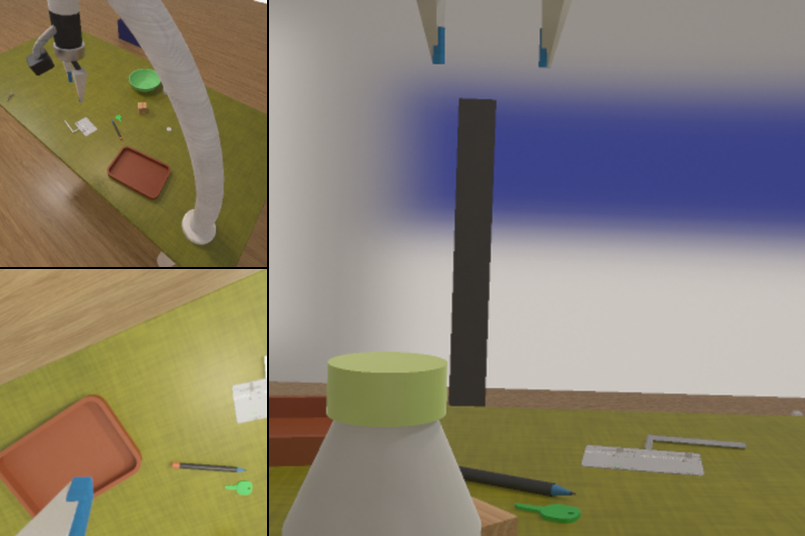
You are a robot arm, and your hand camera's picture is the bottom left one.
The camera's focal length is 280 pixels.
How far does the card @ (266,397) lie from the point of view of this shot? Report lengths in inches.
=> The depth is 14.9 inches.
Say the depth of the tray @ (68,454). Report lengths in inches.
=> 16.0 inches or so.
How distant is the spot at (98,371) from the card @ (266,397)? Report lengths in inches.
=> My estimate is 9.2 inches.
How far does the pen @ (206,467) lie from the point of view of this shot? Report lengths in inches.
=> Maybe 15.5 inches.
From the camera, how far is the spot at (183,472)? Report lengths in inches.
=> 15.9 inches, roughly.
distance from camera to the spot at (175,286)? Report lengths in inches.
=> It's 47.7 inches away.
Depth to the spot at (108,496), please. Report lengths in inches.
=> I'd say 16.5 inches.
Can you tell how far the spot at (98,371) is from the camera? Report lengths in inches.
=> Its depth is about 15.3 inches.
